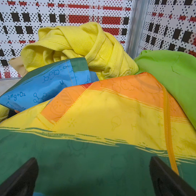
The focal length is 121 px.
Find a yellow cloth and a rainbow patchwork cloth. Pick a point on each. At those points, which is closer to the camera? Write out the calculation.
Yellow cloth: at (79, 45), depth ~ 22.9 cm
Rainbow patchwork cloth: at (88, 121), depth ~ 13.9 cm
Comparison: 13.9 < 22.9
Answer: rainbow patchwork cloth
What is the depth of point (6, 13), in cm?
35.8
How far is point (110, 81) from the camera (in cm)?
16.6
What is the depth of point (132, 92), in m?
0.168
